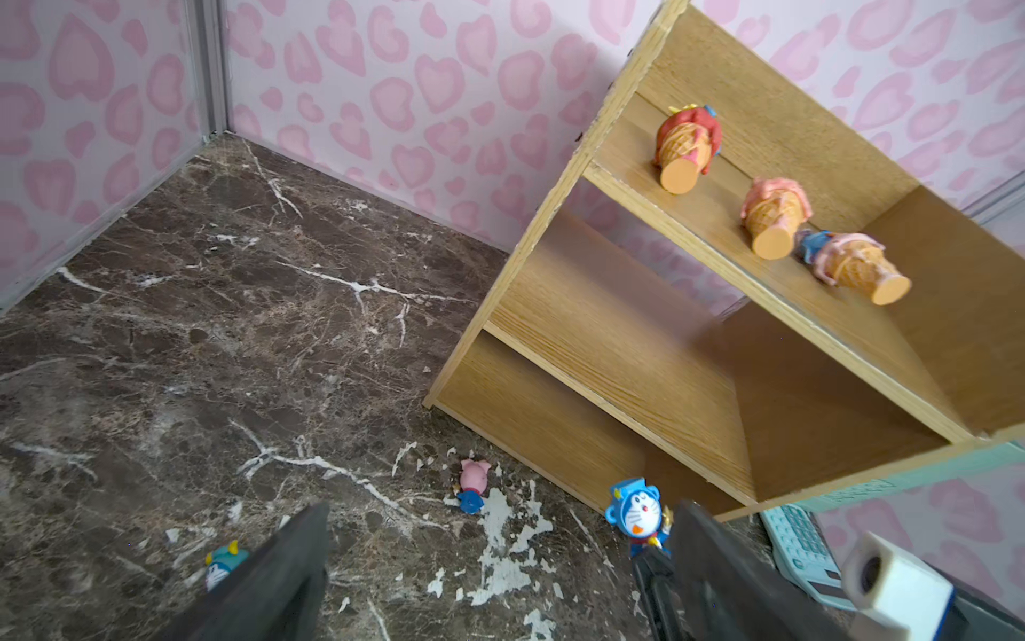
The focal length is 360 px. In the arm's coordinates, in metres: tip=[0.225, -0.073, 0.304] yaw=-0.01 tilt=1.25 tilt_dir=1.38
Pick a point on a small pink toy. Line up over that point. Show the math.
Small pink toy: at (473, 481)
Spot straight below the gripper: (325, 621)
Error right in the image ≈ 0.111 m
Error up in the image ≈ 0.111 m
Image right, in the arm's axes = (cos(yaw), sin(yaw)) = (cos(-0.01), sin(-0.01)) = (1.000, -0.010)
Image up, in the arm's axes = (-sin(yaw), cos(yaw)) = (0.010, 1.000)
Move = error right · image right + error up · image up = 0.111 · (1.000, -0.010) + 0.111 · (0.010, 1.000) = (0.112, 0.110) m
Goal = tip + move = (0.225, -0.073) + (0.112, 0.110) = (0.337, 0.037) m
Length of the move = √(0.112² + 0.110²) = 0.157 m
Already lined up (within 0.02 m)? 0.157 ≥ 0.02, so no
